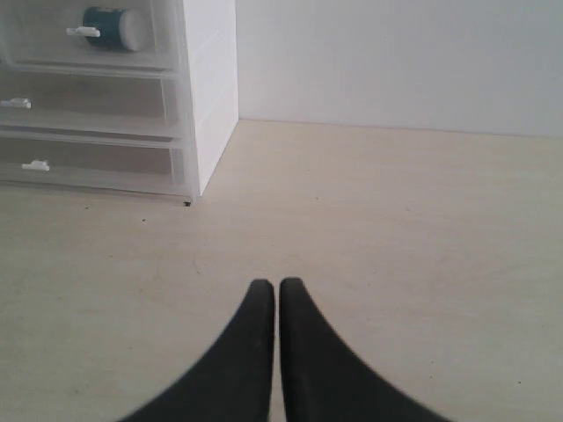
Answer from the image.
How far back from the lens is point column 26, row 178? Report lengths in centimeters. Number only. 49.7
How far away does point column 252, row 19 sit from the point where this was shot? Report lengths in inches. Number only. 23.6
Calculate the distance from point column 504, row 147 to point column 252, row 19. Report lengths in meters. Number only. 0.397
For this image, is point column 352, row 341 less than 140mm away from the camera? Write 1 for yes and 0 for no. 0
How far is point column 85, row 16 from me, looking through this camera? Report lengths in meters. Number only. 0.404
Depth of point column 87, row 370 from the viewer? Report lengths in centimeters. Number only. 30.8
